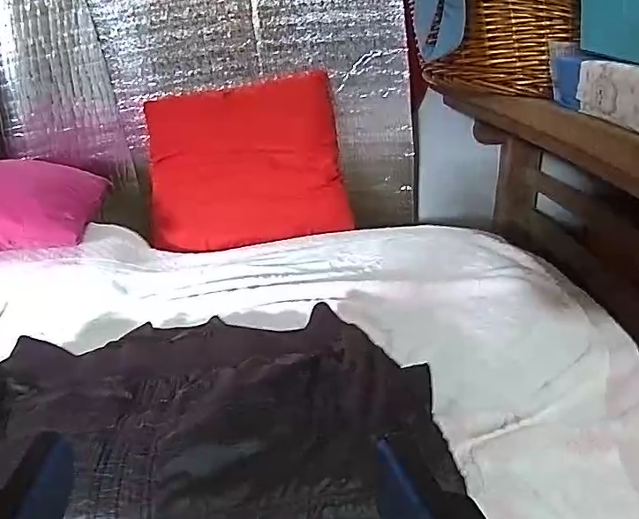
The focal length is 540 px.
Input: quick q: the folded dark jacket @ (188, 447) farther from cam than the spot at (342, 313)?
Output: no
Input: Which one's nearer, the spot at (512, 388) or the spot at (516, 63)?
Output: the spot at (512, 388)
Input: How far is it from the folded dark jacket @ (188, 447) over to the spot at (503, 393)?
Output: 0.334 m
